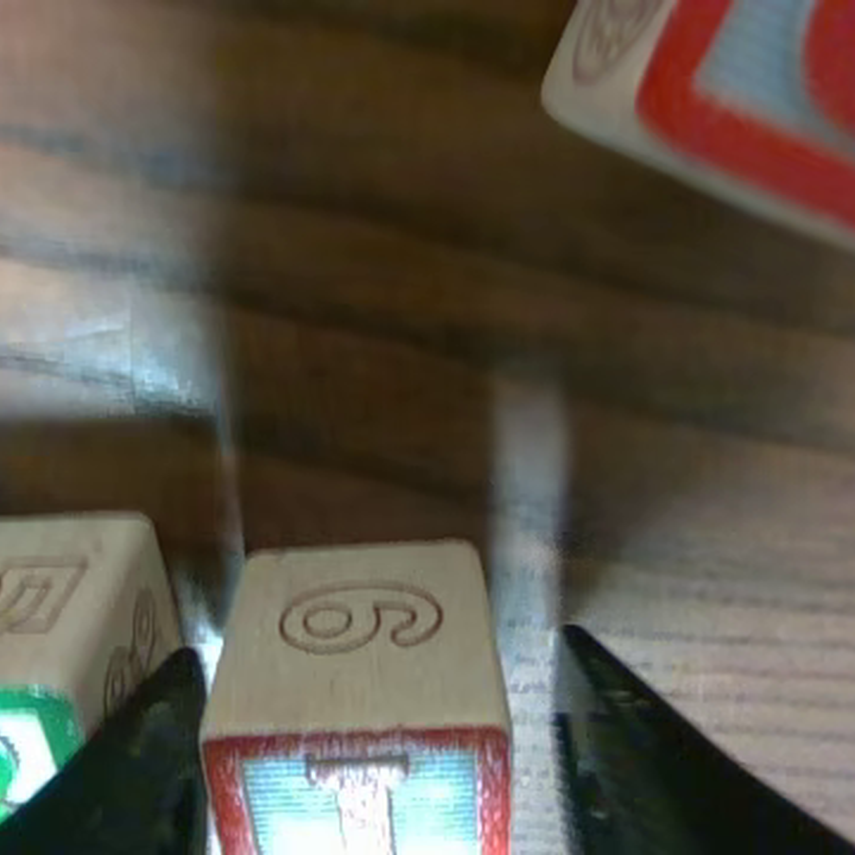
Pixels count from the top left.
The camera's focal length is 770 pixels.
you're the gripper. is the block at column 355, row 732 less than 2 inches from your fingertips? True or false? true
